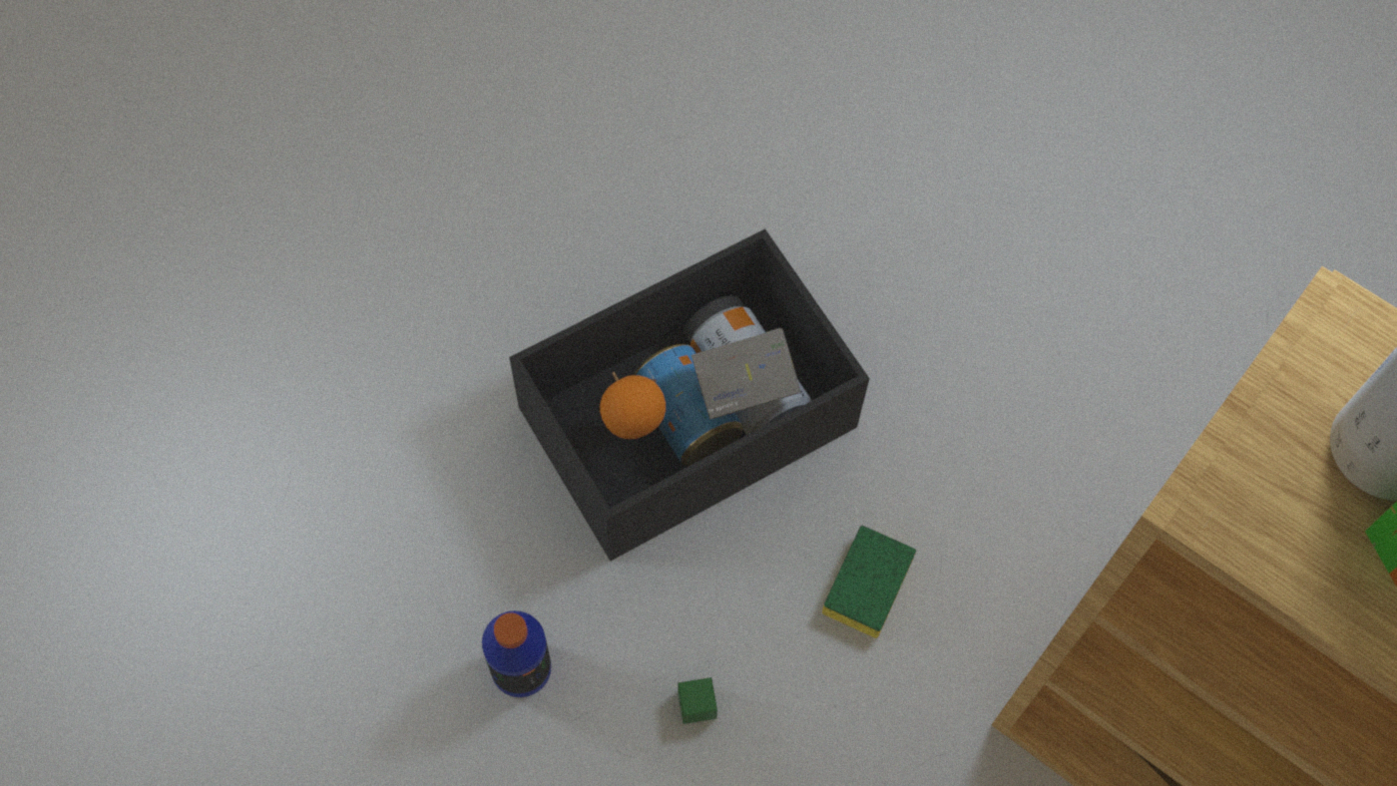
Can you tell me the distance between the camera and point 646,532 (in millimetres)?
1671

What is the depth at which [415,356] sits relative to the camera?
5.851ft

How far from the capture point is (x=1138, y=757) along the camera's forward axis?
1.59m

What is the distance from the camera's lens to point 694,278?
170.9 centimetres

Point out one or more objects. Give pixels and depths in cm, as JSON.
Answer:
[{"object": "sponge", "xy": [868, 582], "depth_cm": 165.2}, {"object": "bottle", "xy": [517, 653], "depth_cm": 153.3}]

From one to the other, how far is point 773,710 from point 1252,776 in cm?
45.4

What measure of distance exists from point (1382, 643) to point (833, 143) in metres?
0.99

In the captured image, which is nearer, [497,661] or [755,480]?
[497,661]

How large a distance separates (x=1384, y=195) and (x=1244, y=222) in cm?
17.1

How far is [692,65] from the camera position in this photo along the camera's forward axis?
195.4 centimetres

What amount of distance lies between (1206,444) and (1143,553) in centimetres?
8.7

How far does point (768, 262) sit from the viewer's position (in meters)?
1.74

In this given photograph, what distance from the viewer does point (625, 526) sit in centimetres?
162.3

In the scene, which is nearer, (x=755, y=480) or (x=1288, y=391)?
(x=1288, y=391)

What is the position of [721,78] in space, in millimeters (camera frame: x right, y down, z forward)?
(28, -371, 1947)

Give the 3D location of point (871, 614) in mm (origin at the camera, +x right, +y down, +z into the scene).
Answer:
(171, 220, 1637)

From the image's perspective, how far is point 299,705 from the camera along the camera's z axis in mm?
1618
